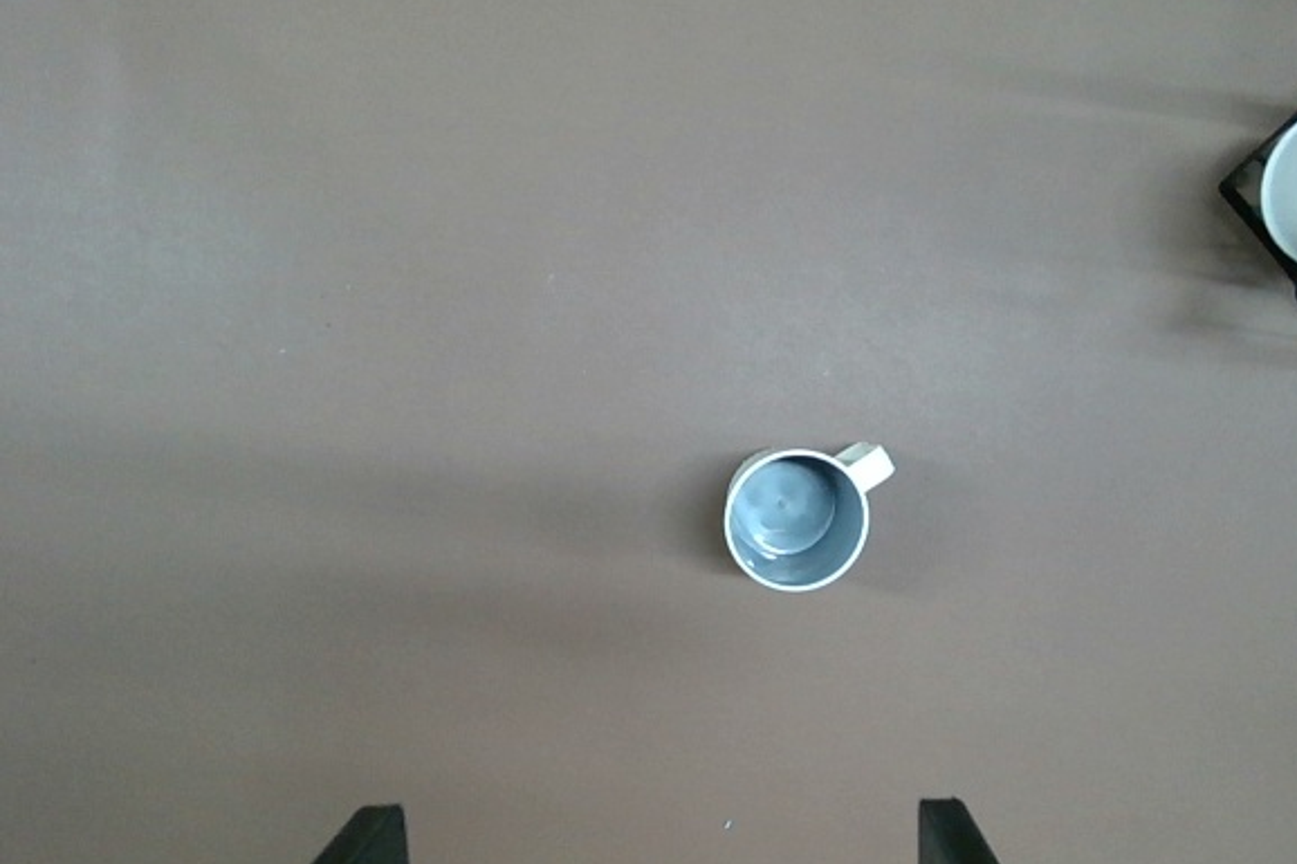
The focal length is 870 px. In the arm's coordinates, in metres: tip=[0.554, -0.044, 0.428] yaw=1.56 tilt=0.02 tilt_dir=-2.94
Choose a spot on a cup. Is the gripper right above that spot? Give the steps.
Cup: at (795, 512)
Going straight down, the gripper lands at: (704, 524)
Gap right in the image ≈ 0.062 m
Gap up in the image ≈ 0.010 m
Image right, in the arm's axes = (cos(yaw), sin(yaw)) = (cos(1.56), sin(1.56)) = (0.011, 1.000)
Image up, in the arm's axes = (-sin(yaw), cos(yaw)) = (-1.000, 0.011)
Move = gap right · image right + gap up · image up = 0.062 · (0.011, 1.000) + 0.010 · (-1.000, 0.011) = (-0.009, 0.062) m
Target = tip + move = (0.554, -0.044) + (-0.009, 0.062) = (0.545, 0.018) m
Length of the move = √((-0.009)² + 0.062²) = 0.063 m
Lined up (within 0.02 m)? 0.063 ≥ 0.02, so no
